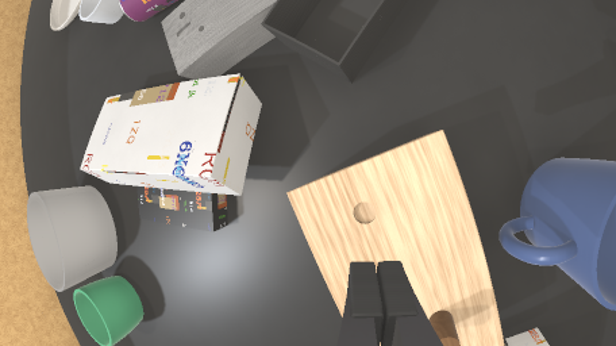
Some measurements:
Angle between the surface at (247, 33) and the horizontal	90°
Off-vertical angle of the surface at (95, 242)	3°
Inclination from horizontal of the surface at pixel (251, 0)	0°
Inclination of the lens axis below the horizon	72°
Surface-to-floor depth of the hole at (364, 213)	3 mm
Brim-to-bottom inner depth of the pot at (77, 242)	87 mm
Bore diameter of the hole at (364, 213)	12 mm
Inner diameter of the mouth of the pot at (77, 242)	118 mm
